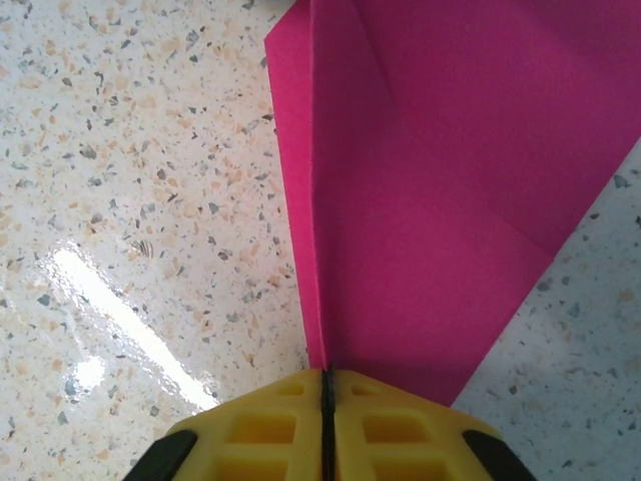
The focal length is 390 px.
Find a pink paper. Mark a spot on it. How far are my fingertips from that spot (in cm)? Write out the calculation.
Where the fingertips would meet: pixel (327, 390), depth ≈ 9.3 cm
Pink paper: pixel (453, 132), depth ≈ 9.9 cm
Ahead = object depth − fingertip depth = 9.9 − 9.3 = 0.6 cm
Right of the fingertips ≈ 3.2 cm
Down from the fingertips ≈ -6.3 cm
Total distance = √(ahead² + right² + down²) = √(0.6² + 3.2² + (-6.3)²) = 7.1 cm
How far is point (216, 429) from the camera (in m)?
0.064
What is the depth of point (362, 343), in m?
0.097
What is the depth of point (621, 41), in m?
0.100
